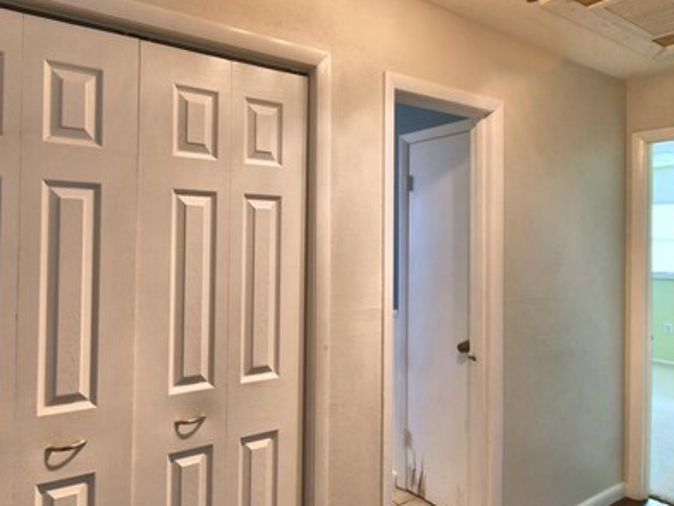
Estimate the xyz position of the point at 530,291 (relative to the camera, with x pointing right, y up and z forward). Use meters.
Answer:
(0.89, -0.18, 2.46)

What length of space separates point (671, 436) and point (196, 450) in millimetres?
4244

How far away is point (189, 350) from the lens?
1379 mm

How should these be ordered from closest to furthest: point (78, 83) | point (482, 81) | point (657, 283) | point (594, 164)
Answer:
point (78, 83) → point (482, 81) → point (594, 164) → point (657, 283)

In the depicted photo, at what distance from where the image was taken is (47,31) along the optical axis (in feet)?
3.64

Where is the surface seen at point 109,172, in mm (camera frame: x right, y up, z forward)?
(-620, 217, 1206)

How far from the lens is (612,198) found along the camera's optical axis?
2979 millimetres

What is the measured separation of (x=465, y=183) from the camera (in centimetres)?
253

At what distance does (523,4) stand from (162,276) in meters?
1.78

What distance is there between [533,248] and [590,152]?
0.76m

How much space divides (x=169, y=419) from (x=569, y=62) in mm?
2595

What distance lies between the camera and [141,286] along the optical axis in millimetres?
1282

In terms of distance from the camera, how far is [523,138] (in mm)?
2401

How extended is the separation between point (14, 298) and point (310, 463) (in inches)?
42.0

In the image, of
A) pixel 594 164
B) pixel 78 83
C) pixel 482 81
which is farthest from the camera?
pixel 594 164

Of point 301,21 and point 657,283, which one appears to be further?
point 657,283

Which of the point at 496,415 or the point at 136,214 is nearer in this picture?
the point at 136,214

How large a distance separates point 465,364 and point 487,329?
39 cm

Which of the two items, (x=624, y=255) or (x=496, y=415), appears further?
(x=624, y=255)

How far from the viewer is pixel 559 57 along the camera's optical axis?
8.54 ft

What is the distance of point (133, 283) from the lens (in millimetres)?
1263

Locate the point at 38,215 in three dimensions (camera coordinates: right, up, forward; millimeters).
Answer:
(-760, 93, 1107)

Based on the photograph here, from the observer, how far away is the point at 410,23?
6.23 ft
